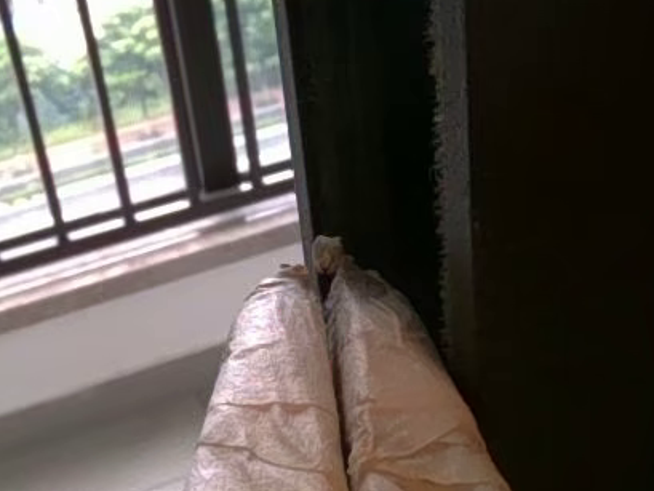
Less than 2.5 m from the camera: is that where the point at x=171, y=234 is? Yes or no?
yes

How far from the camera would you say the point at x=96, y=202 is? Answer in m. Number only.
1.88

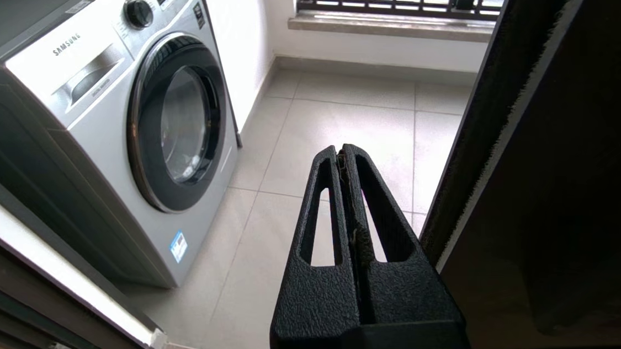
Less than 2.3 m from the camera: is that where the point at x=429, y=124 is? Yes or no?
yes

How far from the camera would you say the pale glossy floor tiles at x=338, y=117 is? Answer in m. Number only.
1.65

